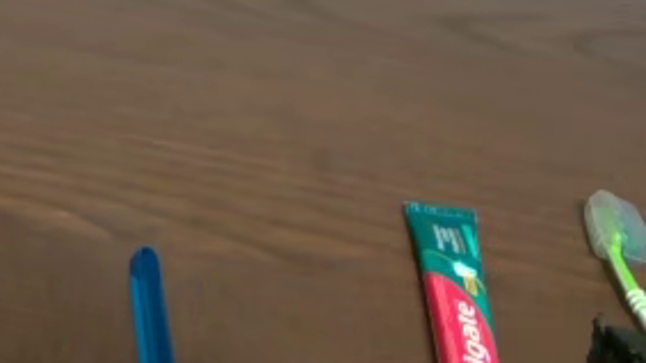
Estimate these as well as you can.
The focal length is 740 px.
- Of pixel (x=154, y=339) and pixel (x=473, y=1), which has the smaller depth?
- pixel (x=154, y=339)
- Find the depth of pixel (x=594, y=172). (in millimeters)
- around 438 millimetres
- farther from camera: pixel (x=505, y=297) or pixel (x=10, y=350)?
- pixel (x=505, y=297)
